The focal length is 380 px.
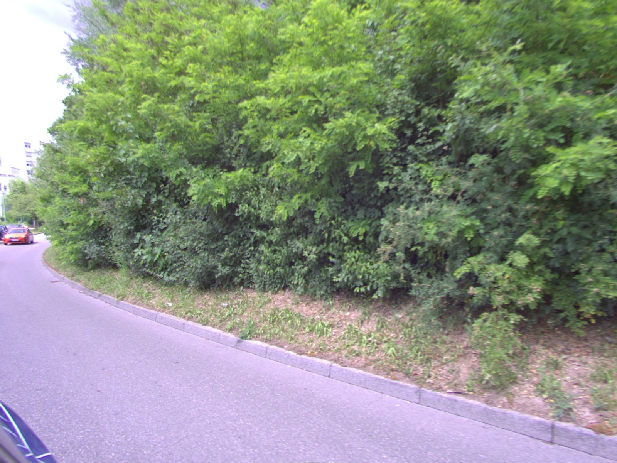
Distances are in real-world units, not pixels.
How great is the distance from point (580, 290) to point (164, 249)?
6.82 metres

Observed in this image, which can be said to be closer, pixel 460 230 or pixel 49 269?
pixel 460 230

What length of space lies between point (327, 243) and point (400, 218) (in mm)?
1377

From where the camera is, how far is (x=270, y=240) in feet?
19.6

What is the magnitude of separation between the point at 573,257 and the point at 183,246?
6362 millimetres

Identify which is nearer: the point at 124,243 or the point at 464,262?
the point at 464,262

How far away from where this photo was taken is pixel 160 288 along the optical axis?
8.12 metres

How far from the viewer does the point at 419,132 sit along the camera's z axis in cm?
418

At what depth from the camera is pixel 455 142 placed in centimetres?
401

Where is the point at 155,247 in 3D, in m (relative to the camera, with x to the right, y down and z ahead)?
(-3.20, 0.32, 8.11)

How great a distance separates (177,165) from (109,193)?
3.09 m

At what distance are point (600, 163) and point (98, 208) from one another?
10.3m

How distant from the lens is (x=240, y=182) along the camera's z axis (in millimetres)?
5827

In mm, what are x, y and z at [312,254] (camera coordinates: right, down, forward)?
(61, 298, 5173)

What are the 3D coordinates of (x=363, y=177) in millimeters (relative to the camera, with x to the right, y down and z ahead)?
(689, -654, 4766)

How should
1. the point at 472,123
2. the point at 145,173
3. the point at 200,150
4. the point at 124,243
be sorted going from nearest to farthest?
1. the point at 472,123
2. the point at 200,150
3. the point at 145,173
4. the point at 124,243

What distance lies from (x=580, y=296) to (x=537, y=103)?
5.24 feet

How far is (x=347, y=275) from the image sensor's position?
4960 mm

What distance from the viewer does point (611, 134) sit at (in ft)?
9.23

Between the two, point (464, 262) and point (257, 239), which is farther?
point (257, 239)

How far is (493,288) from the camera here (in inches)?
147

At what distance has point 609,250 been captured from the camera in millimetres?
2865

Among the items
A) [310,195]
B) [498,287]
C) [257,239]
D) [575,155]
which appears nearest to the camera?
[575,155]
